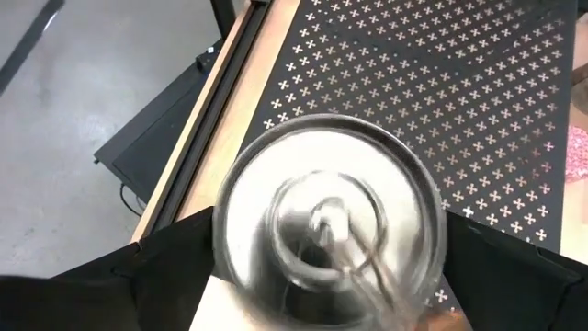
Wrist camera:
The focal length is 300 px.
How far am I from the silvery cylindrical candle stick holder at (327, 216), measured at the fingertips, in cm? Tell me briefly.
Something like 1.1 centimeters.
